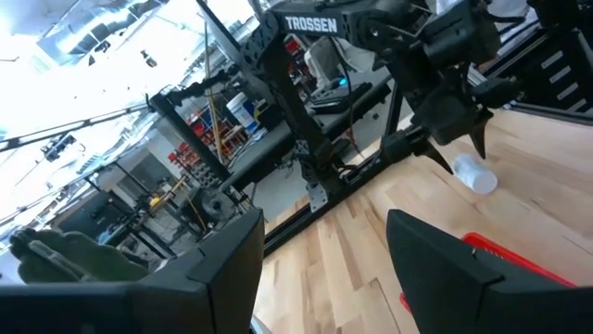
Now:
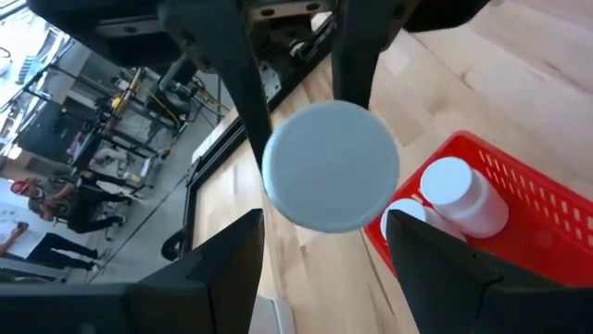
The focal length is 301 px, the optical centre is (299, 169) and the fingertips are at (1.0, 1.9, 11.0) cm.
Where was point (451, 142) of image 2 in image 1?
[465, 239]
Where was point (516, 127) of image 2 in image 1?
[513, 240]
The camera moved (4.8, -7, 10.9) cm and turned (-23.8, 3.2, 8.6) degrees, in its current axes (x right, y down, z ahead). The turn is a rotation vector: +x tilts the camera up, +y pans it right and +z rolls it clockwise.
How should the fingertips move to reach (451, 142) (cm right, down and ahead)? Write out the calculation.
Match in image 1: (465, 239)
Lens distortion: small
Without the rotation = (465, 239) rotated by (23.8, -3.2, -8.6) degrees = (444, 88)
Parallax in y = 88 - 142 = -54 px
Pixels from centre = 88 - 169 = -81 px
Depth = (focal length * move down - pixels from centre * move ahead) / parallax = (301 * (-7) - (-81) * 10.9) / (-54) = (-2107 - (-882.9)) / (-54) = -1224.1 / (-54) = 22.7 cm
Right of the camera = (x - centre x) * depth / focal length = (451 - 299) * 22.7 / 301 = 11.5 cm
Down from the camera = (y - centre y) * depth / focal length = (142 - 169) * 22.7 / 301 = -2.0 cm
From the fingertips = (right, down, depth) - fingertips = (11.5, -2.0, 22.7) - (1.0, 1.9, 11.0) = (10.5, -3.9, 11.7) cm
If I closed now, would that point be between the fingertips? no
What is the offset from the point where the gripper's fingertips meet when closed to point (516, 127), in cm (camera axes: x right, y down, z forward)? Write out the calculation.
Match in image 1: (513, 240)
Lens distortion: small
Without the rotation = (513, 240) rotated by (23.8, -3.2, -8.6) degrees = (489, 82)
Parallax in y = 82 - 127 = -45 px
Pixels from centre = 82 - 169 = -87 px
Depth = (focal length * move down - pixels from centre * move ahead) / parallax = (301 * (-7) - (-87) * 10.9) / (-45) = (-2107 - (-948.3)) / (-45) = -1158.7 / (-45) = 25.7 cm
Right of the camera ≈ 18.8 cm
Down from the camera ≈ -3.7 cm
From the fingertips = (right, down, depth) - fingertips = (18.8, -3.7, 25.7) - (1.0, 1.9, 11.0) = (17.8, -5.6, 14.7) cm
If I closed now, would that point be between the fingertips? no
